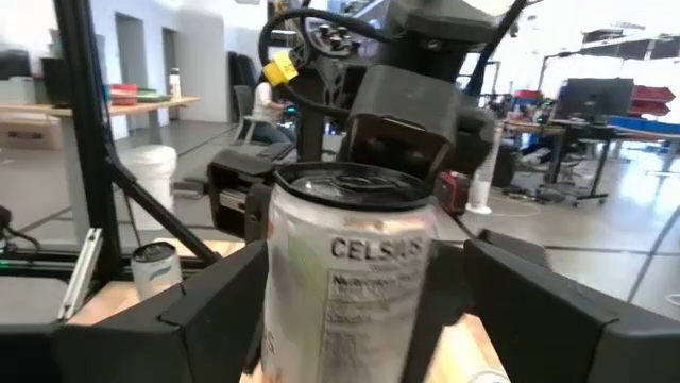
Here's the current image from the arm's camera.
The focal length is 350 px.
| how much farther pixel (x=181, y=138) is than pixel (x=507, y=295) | 4.85 m |
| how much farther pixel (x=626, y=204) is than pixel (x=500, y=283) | 3.91 m |
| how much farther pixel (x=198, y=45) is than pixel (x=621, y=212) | 1.52 m |
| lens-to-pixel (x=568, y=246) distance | 2.94 m |
